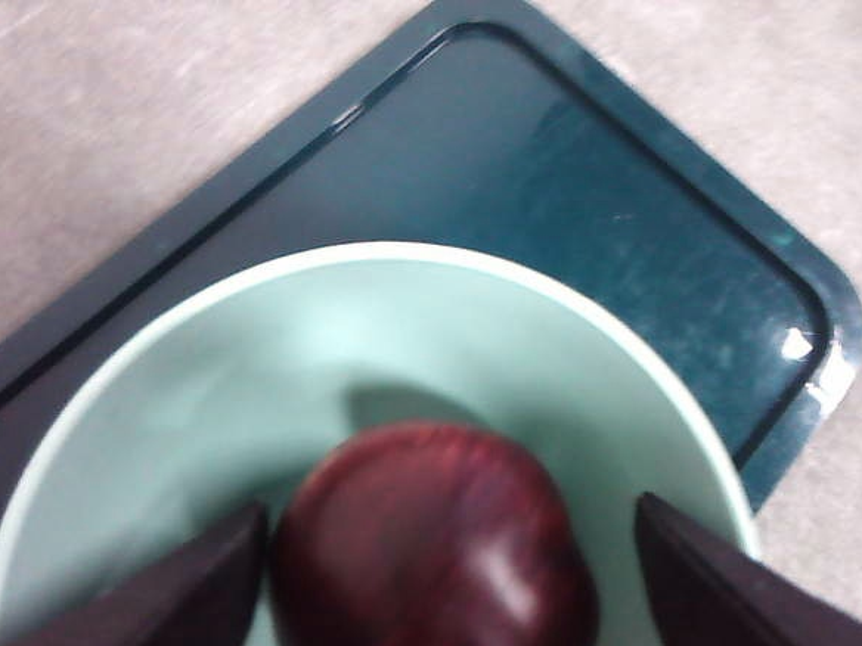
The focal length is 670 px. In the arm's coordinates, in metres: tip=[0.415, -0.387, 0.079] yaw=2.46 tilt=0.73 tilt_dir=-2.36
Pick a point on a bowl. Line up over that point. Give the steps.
Bowl: pixel (194, 400)
Spot straight below the gripper: (459, 515)
Error right in the image ≈ -0.052 m
Error up in the image ≈ 0.022 m
Image right, in the arm's axes = (cos(yaw), sin(yaw)) = (cos(2.46), sin(2.46)) = (-0.777, 0.630)
Image up, in the arm's axes = (-sin(yaw), cos(yaw)) = (-0.630, -0.777)
Move = error right × image right + error up × image up = -0.052 × (-0.777, 0.630) + 0.022 × (-0.630, -0.777) = (0.027, -0.050) m
New position = tip + move = (0.415, -0.387) + (0.027, -0.050) = (0.442, -0.437) m
Distance to move = √(0.027² + (-0.050)²) = 0.057 m
Lined up before the move (within 0.02 m)? 0.057 ≥ 0.02, so no
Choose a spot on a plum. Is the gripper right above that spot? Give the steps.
Plum: pixel (436, 577)
Spot straight below the gripper: (459, 515)
Error right in the image ≈ -0.006 m
Error up in the image ≈ -0.012 m
Image right, in the arm's axes = (cos(yaw), sin(yaw)) = (cos(2.46), sin(2.46)) = (-0.777, 0.630)
Image up, in the arm's axes = (-sin(yaw), cos(yaw)) = (-0.630, -0.777)
Move = error right × image right + error up × image up = -0.006 × (-0.777, 0.630) + (-0.012) × (-0.630, -0.777) = (0.012, 0.006) m
New position = tip + move = (0.415, -0.387) + (0.012, 0.006) = (0.427, -0.381) m
Distance to move = √(0.012² + 0.006²) = 0.013 m
Lined up (within 0.02 m)? 0.013 < 0.02, so yes
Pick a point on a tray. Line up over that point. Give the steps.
Tray: pixel (591, 164)
Spot straight below the gripper: (459, 515)
Error right in the image ≈ 0.043 m
Error up in the image ≈ 0.107 m
Image right, in the arm's axes = (cos(yaw), sin(yaw)) = (cos(2.46), sin(2.46)) = (-0.777, 0.630)
Image up, in the arm's axes = (-sin(yaw), cos(yaw)) = (-0.630, -0.777)
Move = error right × image right + error up × image up = 0.043 × (-0.777, 0.630) + 0.107 × (-0.630, -0.777) = (-0.101, -0.056) m
New position = tip + move = (0.415, -0.387) + (-0.101, -0.056) = (0.314, -0.443) m
Distance to move = √((-0.101)² + (-0.056)²) = 0.115 m
Lined up before the move (within 0.02 m)? 0.115 ≥ 0.02, so no
